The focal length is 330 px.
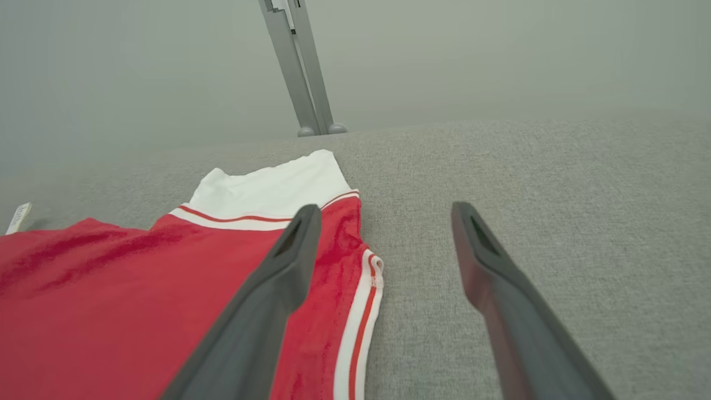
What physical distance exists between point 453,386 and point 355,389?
0.046 meters

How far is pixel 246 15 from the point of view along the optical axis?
57.9cm

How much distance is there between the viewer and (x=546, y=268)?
0.623 ft

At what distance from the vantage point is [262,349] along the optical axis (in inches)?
2.66

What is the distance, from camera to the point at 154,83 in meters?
0.690

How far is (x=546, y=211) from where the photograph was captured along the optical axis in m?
0.226

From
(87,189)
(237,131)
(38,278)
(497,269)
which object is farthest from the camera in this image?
(237,131)

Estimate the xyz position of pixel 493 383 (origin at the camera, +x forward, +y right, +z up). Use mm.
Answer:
(151, 64, -86)

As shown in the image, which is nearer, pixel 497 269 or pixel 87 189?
pixel 497 269

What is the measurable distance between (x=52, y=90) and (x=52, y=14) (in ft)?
0.601

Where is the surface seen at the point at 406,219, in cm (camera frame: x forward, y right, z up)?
(24.4, 3.8, -1.5)

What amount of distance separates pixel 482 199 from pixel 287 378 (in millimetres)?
178

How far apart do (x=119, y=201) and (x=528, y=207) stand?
0.379m

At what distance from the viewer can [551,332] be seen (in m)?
0.064

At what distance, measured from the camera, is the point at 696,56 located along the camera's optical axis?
50.4 centimetres

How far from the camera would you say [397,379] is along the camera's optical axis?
161 millimetres

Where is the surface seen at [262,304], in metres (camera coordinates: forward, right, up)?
(0.073, -0.020, -0.023)

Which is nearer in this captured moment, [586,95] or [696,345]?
[696,345]

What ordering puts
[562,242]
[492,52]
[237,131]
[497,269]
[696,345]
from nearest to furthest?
[497,269] → [696,345] → [562,242] → [492,52] → [237,131]

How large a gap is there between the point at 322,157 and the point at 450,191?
0.135 meters

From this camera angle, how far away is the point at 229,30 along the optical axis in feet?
1.969

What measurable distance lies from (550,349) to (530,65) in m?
0.633

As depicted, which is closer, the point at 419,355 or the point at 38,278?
the point at 419,355
